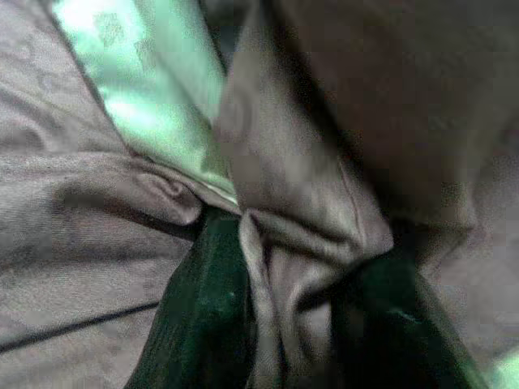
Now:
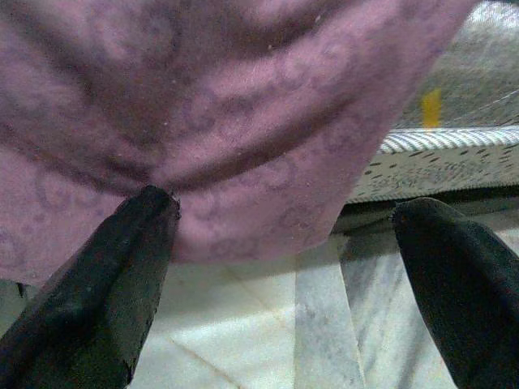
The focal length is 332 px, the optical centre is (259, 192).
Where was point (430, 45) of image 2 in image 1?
out of view
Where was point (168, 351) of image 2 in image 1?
out of view
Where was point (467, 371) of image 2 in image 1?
on the gripper
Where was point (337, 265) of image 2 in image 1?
out of view
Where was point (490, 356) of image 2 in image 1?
on the gripper
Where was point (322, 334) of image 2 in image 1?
out of view
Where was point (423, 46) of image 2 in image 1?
out of view
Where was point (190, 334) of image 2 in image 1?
out of view
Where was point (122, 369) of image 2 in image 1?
on the gripper
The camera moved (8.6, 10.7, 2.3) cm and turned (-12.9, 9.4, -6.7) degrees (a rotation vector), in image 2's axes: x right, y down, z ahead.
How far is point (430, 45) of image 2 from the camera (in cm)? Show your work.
Same point in image 1: out of view, so can't triangulate
Depth ~ 10.8 cm
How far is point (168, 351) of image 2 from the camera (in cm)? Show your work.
Same point in image 1: out of view, so can't triangulate
Depth ~ 44.8 cm
